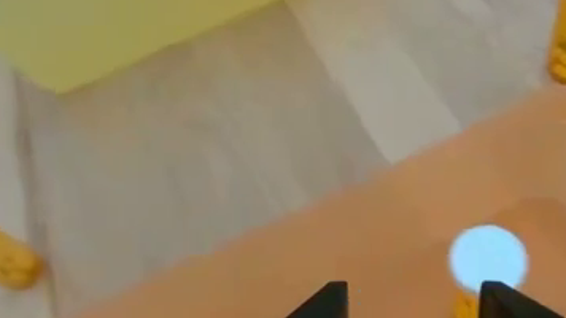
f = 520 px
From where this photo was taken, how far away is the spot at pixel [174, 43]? about 36.7 centimetres
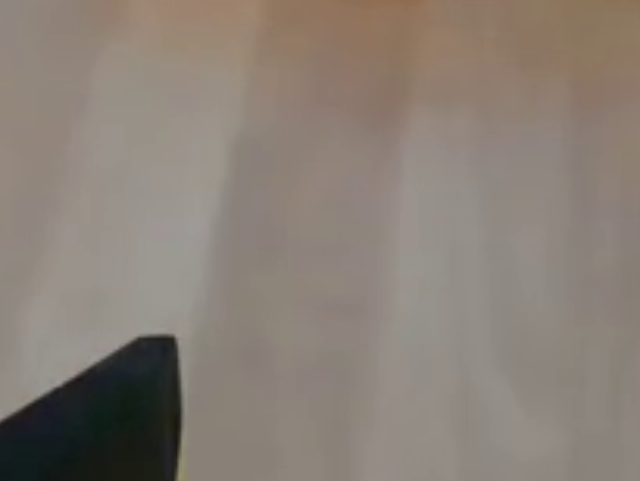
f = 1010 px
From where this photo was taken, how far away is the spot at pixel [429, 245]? about 26.2 centimetres
